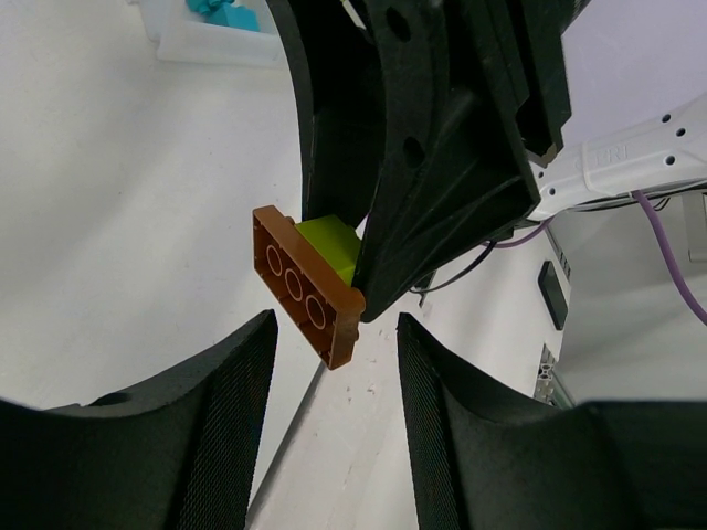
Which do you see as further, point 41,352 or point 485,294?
point 485,294

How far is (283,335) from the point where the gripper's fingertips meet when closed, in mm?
264

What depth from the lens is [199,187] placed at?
353 mm

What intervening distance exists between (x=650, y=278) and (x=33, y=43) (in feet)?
3.767

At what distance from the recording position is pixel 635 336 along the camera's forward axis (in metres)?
1.090

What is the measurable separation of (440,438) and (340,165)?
114mm

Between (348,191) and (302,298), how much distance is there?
0.049 meters

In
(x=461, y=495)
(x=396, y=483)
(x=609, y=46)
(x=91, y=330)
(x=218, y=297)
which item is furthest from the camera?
(x=609, y=46)

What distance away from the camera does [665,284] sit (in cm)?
97.3

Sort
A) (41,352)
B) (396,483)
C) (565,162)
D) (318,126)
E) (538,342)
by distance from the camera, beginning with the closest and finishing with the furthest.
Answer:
(318,126) < (41,352) < (565,162) < (396,483) < (538,342)

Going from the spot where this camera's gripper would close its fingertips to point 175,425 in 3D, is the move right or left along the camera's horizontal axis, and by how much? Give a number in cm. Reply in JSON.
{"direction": "left", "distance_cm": 2.2}

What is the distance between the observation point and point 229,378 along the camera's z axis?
95mm

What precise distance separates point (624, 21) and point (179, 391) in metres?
0.716

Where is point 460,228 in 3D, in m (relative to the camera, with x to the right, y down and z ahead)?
(0.038, -0.014, 0.153)

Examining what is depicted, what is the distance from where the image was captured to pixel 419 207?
132 mm

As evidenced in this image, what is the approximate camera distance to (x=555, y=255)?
97.7 centimetres

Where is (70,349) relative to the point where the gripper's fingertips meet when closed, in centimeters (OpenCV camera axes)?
(-17.7, 3.5, 12.8)

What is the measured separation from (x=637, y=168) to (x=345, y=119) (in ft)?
1.040

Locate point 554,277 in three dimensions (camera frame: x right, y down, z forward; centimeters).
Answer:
(43.4, 2.1, 92.6)

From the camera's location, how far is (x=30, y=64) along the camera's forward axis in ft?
0.897

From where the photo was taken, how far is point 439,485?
0.078 metres

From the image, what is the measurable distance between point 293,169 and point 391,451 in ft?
1.123

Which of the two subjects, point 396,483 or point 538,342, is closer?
point 396,483

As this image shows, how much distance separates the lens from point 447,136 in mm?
116

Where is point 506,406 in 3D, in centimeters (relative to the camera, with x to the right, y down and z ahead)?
(2.6, 2.3, 7.1)

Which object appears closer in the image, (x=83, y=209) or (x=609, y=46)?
(x=83, y=209)

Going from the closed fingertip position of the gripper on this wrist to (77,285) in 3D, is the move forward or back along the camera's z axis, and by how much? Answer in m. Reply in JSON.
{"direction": "forward", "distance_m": 0.134}
